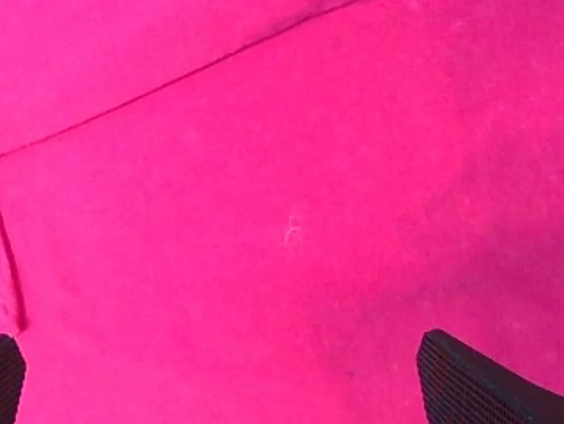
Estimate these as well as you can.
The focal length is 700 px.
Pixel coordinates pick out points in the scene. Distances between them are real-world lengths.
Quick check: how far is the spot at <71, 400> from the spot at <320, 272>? The actual distance between the spot at <71, 400> and the spot at <320, 272> is close to 16.6 centimeters.
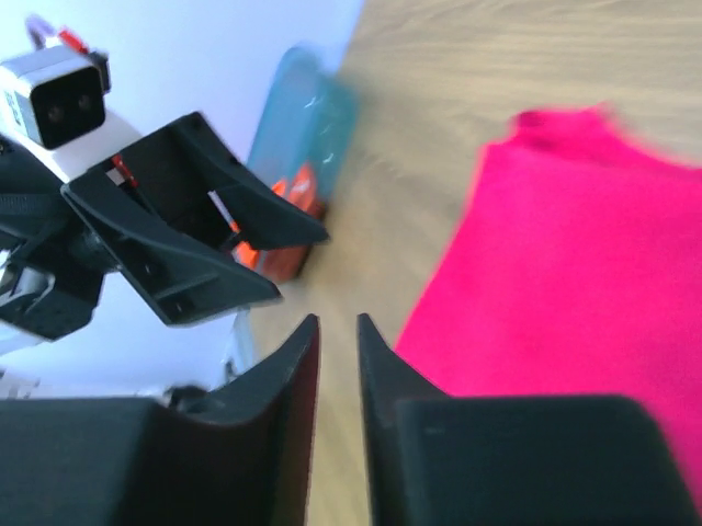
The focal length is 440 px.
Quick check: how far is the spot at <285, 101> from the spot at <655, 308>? The actual distance between the spot at <285, 101> and the spot at <655, 308> is close to 62.2 centimeters.
